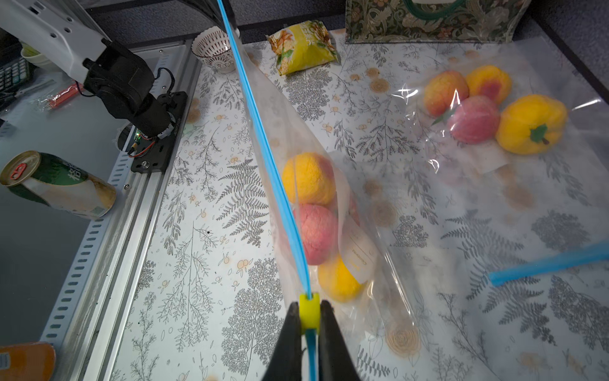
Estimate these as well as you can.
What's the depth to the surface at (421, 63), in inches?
The surface at (421, 63) sits about 17.6 inches away.
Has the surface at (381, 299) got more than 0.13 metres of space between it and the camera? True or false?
True
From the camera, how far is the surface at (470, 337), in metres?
It's 0.248 metres away.
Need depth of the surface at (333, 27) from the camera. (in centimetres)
The camera is 55.1 centimetres from the surface at (333, 27).
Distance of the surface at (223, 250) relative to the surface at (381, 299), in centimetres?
Around 23.6 centimetres, point to point.
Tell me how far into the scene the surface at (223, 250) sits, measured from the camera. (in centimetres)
Estimated at 32.9 centimetres.
